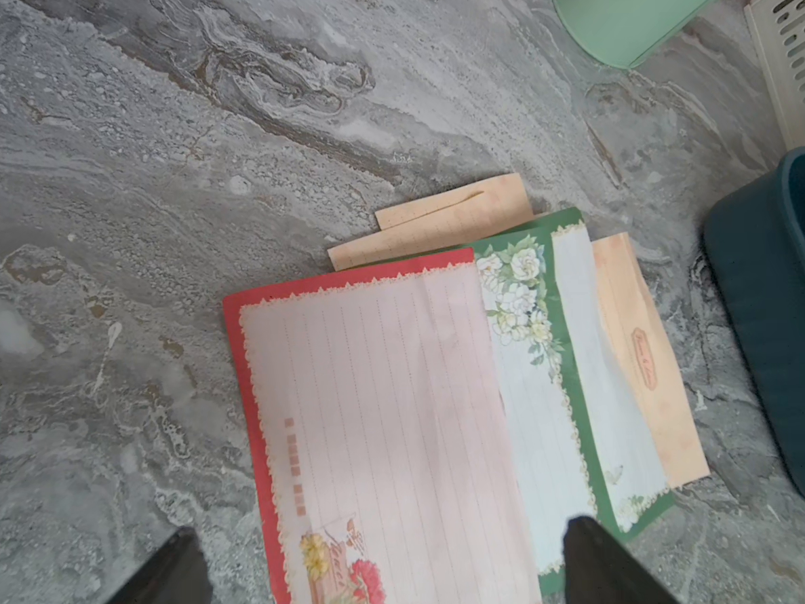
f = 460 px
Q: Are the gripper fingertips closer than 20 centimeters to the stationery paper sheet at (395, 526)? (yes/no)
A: Yes
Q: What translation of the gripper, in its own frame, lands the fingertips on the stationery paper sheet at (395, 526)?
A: Right 0.4 centimeters; down 10.5 centimeters; forward 8.0 centimeters
